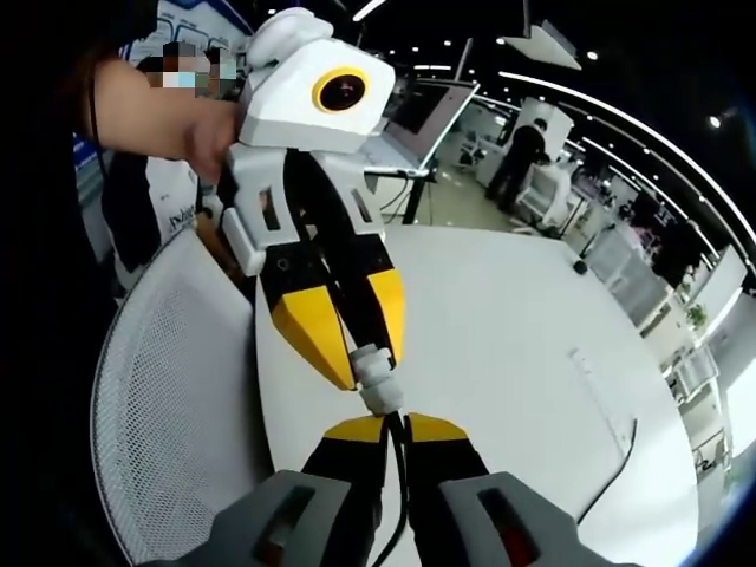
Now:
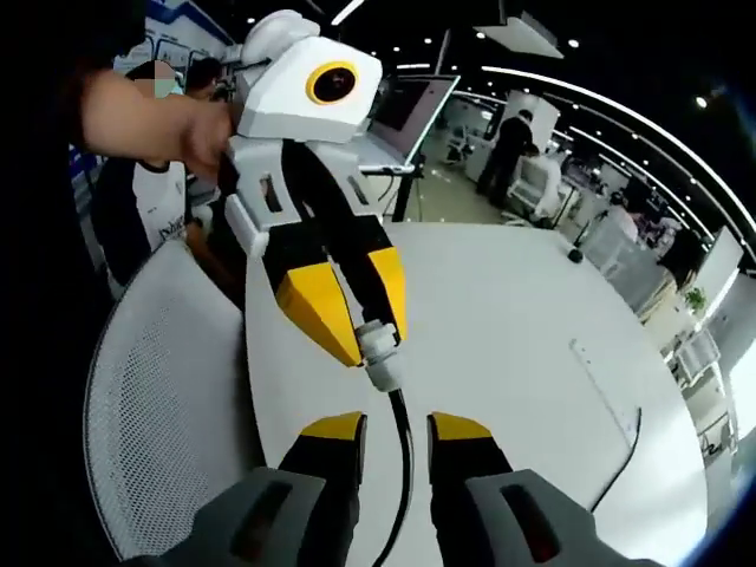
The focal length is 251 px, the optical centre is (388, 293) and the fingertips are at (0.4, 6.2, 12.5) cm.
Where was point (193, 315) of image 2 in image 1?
[204, 308]
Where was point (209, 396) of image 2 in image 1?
[219, 390]
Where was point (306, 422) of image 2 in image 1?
[328, 426]
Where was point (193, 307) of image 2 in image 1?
[204, 299]
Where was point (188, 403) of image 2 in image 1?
[198, 396]
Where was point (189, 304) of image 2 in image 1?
[201, 296]
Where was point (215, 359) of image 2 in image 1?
[225, 353]
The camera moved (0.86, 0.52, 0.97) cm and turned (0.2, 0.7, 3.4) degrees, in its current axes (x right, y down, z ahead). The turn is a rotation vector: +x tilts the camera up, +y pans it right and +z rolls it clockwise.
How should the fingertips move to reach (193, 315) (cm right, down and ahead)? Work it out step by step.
Match in image 1: (204, 308)
Lens distortion: too large to triangulate
Estimated depth: about 23.0 cm
Right of the camera: about -23.1 cm
Down from the camera: about 2.7 cm
From the fingertips = (right, down, depth) - fingertips = (-23.1, 2.7, 23.0) - (0.4, 6.2, 12.5) = (-23.5, -3.5, 10.5) cm
Would the fingertips close on that exact spot? no
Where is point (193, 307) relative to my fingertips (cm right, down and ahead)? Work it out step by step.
Match in image 1: (204, 299)
Lens distortion: too large to triangulate
Estimated depth: about 23.3 cm
Right of the camera: about -23.4 cm
Down from the camera: about 1.7 cm
From the fingertips = (right, down, depth) - fingertips = (-23.4, 1.7, 23.3) - (0.4, 6.2, 12.5) = (-23.8, -4.5, 10.8) cm
Would the fingertips close on that exact spot? no
